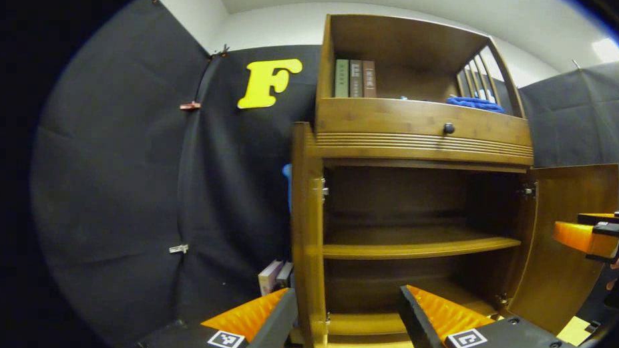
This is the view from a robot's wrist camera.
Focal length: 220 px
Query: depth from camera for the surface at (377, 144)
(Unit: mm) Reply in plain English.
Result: The camera sees the surface at (377, 144) at a depth of 412 mm.
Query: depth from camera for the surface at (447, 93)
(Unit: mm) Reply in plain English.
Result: The camera sees the surface at (447, 93) at a depth of 732 mm.
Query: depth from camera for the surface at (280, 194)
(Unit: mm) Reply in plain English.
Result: The camera sees the surface at (280, 194) at a depth of 891 mm.
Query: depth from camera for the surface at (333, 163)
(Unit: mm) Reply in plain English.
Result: The camera sees the surface at (333, 163) at a depth of 438 mm.
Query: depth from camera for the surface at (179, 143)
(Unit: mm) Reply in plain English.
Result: The camera sees the surface at (179, 143) at a depth of 860 mm.
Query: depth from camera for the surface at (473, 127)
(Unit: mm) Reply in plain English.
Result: The camera sees the surface at (473, 127) at a depth of 368 mm.
